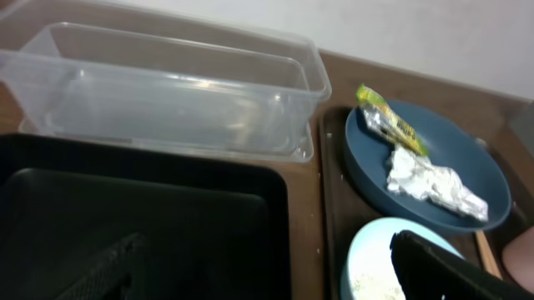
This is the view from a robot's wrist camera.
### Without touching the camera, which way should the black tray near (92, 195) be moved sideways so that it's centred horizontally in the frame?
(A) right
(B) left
A

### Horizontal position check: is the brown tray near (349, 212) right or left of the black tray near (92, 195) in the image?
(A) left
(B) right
B

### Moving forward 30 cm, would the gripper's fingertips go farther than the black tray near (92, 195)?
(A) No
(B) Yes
B

